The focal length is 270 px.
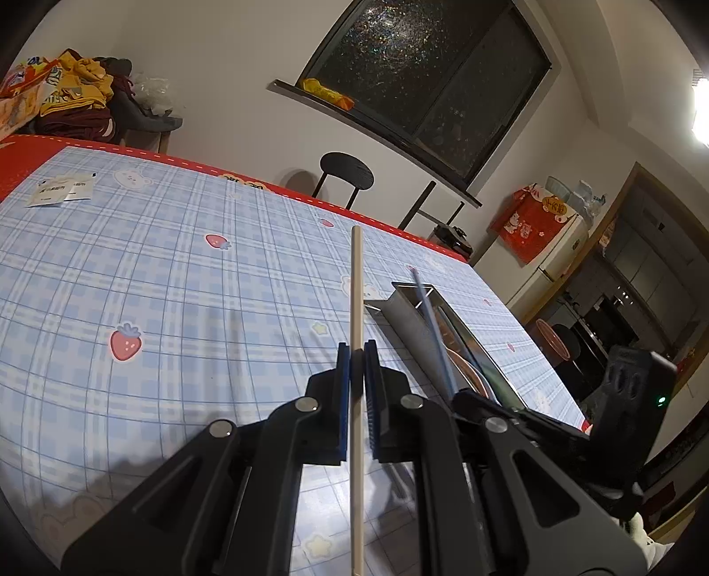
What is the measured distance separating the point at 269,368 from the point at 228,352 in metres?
0.033

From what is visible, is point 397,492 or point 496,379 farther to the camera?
point 496,379

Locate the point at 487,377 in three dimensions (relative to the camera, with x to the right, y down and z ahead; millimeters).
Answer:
(170, 120, 307)

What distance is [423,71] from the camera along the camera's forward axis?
1.103 meters

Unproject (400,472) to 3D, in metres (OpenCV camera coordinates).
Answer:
(0.036, 0.146, 0.174)

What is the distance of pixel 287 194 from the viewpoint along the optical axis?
47.1 cm

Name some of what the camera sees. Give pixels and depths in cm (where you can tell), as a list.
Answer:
- tray (399, 306): 31.5 cm
- blue plaid tablecloth (177, 288): 19.4 cm
- blue chopstick (432, 324)
- fridge (557, 243): 148.0 cm
- cream chopstick (356, 284): 15.5 cm

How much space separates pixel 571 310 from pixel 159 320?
3959 millimetres

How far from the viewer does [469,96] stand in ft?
4.219

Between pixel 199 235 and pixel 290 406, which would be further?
pixel 199 235

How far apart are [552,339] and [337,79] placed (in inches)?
60.80

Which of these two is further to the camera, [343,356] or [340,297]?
[340,297]

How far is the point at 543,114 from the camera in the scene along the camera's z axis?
1355 millimetres

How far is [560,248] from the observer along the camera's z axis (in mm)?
1465

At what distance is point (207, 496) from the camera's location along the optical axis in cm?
3.9

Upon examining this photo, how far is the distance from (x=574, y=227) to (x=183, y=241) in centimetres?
204.9

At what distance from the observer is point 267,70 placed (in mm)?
796

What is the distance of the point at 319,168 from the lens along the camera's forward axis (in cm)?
120.6
